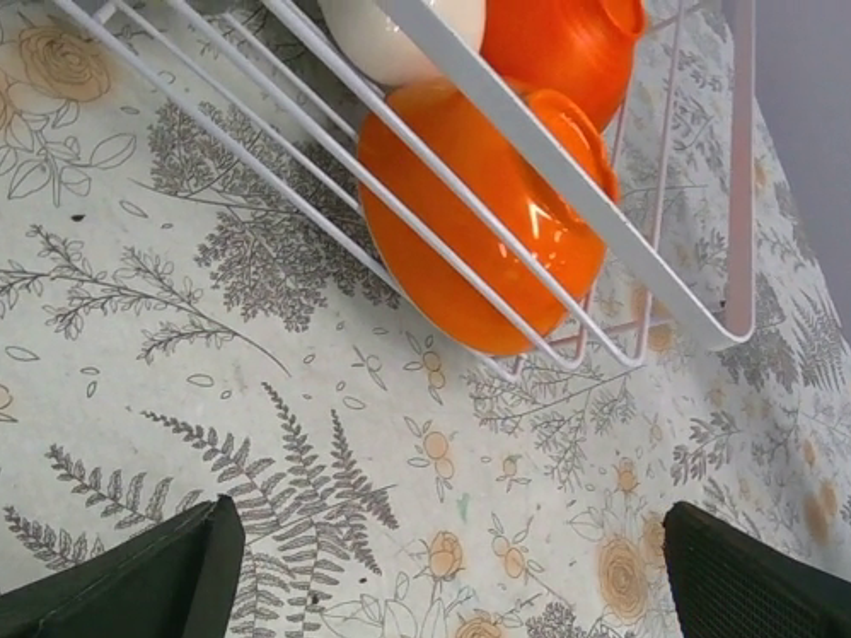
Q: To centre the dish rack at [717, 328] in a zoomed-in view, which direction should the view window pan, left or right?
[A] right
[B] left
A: A
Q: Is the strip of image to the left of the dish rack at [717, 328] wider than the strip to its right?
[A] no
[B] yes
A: B
